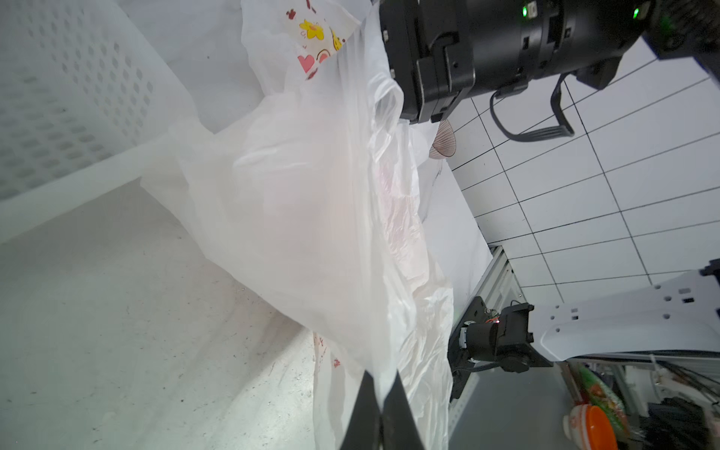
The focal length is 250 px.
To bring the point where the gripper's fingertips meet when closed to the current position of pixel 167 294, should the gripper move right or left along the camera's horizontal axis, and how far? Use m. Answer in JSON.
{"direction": "left", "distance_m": 0.197}

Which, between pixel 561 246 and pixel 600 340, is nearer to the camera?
pixel 600 340

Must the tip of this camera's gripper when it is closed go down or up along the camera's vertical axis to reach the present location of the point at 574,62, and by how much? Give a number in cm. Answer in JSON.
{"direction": "up", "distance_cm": 14.2}

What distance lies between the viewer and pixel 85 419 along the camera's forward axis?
195 mm

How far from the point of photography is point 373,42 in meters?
0.14

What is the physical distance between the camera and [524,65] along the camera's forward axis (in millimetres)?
151

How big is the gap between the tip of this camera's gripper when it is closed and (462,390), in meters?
0.45

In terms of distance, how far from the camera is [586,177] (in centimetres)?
51.4

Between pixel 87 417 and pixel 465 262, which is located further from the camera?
pixel 465 262

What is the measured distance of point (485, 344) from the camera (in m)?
0.43

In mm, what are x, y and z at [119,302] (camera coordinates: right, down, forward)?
(-222, 63, 222)

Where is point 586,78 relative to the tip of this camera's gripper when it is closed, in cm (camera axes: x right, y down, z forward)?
(14.0, -14.1, 7.1)

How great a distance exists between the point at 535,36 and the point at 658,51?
2.59 inches

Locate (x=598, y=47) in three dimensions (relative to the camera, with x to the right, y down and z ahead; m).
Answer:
(0.129, -0.095, 0.144)

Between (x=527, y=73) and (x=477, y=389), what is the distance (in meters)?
0.52

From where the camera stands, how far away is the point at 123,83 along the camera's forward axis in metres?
0.20

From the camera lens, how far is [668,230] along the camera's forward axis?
0.47 m

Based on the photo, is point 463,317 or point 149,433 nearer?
point 149,433

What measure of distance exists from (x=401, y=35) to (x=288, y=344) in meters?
0.30

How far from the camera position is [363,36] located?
0.14 m

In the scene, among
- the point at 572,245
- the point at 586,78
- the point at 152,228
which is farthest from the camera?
the point at 572,245

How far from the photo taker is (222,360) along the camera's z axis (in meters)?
0.26

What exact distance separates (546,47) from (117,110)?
33.3 cm

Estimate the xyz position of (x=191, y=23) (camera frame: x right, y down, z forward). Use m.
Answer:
(-0.231, -0.242, 0.323)

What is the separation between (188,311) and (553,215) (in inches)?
26.95

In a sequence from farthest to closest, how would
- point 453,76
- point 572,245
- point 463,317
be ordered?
point 572,245 > point 463,317 > point 453,76

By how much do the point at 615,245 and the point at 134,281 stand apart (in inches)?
30.61
